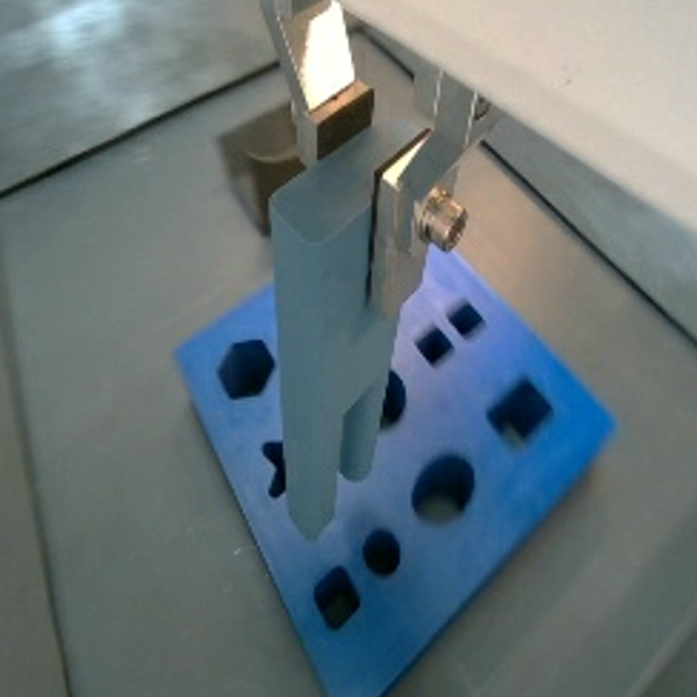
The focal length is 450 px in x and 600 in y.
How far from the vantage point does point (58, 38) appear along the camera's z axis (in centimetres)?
51.9

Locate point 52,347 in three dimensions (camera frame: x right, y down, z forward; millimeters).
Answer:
(-276, -1, 406)

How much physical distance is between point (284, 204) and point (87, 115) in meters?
0.544

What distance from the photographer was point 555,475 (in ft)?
0.944

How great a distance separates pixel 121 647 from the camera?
0.290 m

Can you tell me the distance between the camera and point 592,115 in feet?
0.221

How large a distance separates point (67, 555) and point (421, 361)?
281mm

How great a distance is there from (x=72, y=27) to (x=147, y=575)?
0.500m

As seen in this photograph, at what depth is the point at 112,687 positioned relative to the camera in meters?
0.279

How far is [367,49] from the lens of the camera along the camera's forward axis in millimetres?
643

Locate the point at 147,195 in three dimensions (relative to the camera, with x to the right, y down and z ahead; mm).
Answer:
(-231, -132, 505)

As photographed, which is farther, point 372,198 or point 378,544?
point 378,544

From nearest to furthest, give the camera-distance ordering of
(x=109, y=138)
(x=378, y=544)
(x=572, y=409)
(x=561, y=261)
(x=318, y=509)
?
(x=318, y=509), (x=378, y=544), (x=572, y=409), (x=561, y=261), (x=109, y=138)

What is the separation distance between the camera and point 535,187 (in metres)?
0.485

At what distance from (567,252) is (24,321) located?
53.4 cm

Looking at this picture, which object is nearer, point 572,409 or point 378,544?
point 378,544

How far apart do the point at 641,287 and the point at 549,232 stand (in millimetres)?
90

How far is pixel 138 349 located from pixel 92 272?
0.103 metres

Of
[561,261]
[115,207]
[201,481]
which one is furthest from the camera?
[115,207]

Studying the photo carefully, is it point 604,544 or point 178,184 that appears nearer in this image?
point 604,544

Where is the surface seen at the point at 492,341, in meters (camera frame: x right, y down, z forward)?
(0.108, -0.004, 0.338)

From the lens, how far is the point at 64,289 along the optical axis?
0.439 m

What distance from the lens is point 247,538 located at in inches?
12.69
